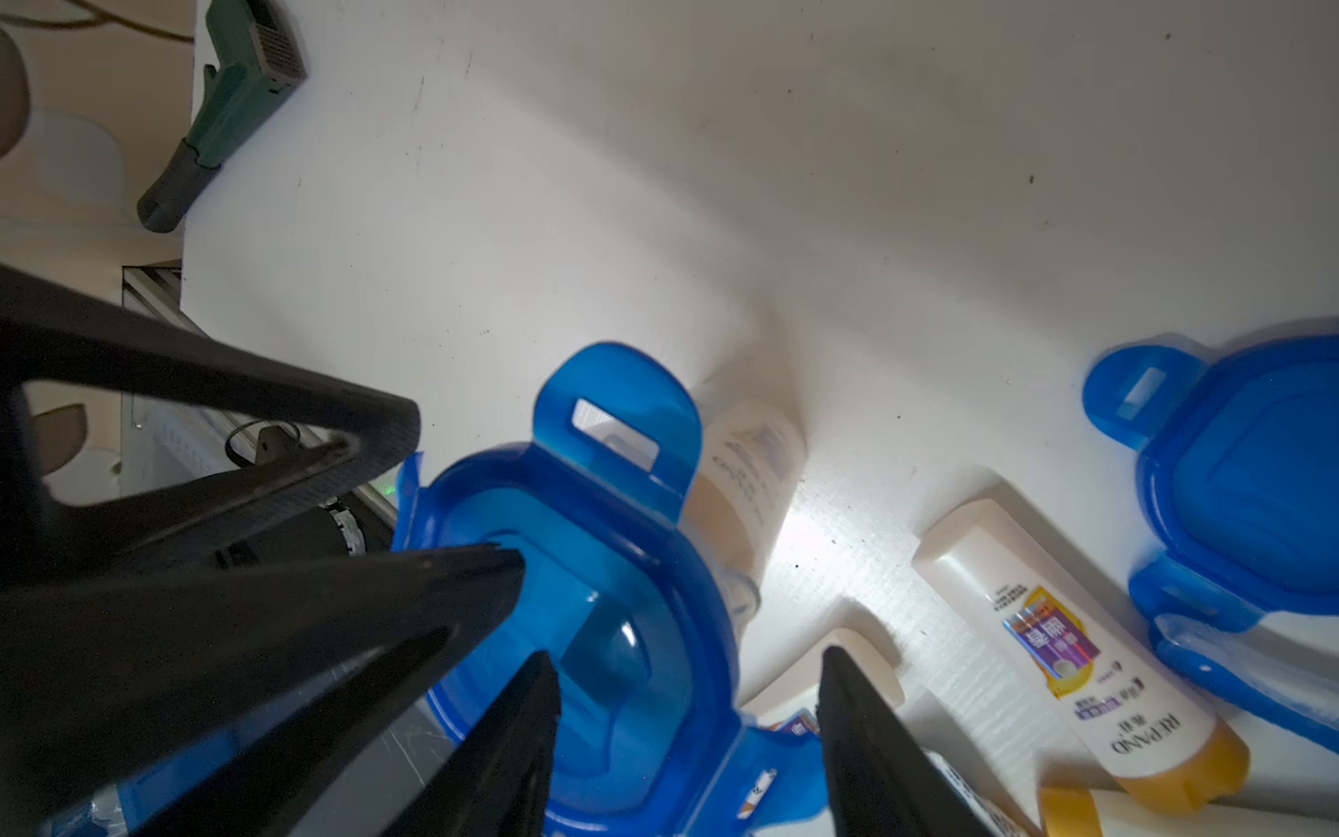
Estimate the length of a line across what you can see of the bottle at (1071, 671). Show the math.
Physical span ≈ 3.6 cm
Opposite edges: (1045, 697), (1119, 626)
Span in the image = sqrt((1119 - 1045)^2 + (697 - 626)^2) = 103 px
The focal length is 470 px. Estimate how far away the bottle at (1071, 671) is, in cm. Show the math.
Depth = focal length * physical span / span in the image = 470 * 3.6 / 103 = 16.4 cm
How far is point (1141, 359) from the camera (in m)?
0.163
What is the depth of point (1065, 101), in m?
0.163
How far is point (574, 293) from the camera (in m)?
0.244
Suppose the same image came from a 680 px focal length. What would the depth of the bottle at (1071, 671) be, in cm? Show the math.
Depth = focal length * physical span / span in the image = 680 * 3.6 / 103 = 23.8 cm
